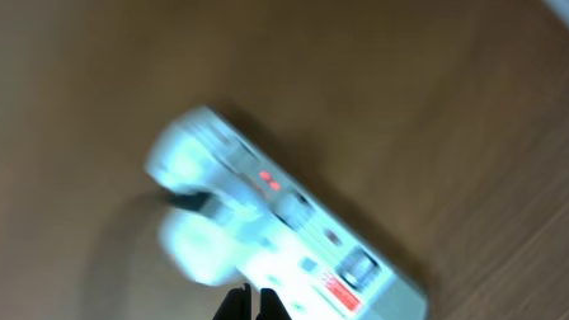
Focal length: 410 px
Is the spot at pixel (x=167, y=278) out past 10 inches from the camera? Reply YES or NO.
YES.

Looking at this photo, would you say the spot at pixel (x=565, y=41) is nearer to the camera than the spot at pixel (x=62, y=189)? Reply YES or NO.
YES.

Which one is closer to the lens, the spot at pixel (x=334, y=136) or the spot at pixel (x=175, y=130), in this image?
The spot at pixel (x=334, y=136) is closer to the camera.

what is distance of the spot at pixel (x=334, y=290) to the camera
[inches]
That's 9.7 inches.

Estimate depth: the spot at pixel (x=107, y=135). [inches]
The depth is 14.5 inches.

What's the length of the vector from the spot at pixel (x=107, y=135) to the spot at pixel (x=175, y=130) (inches)?
I'd say 3.1 inches.

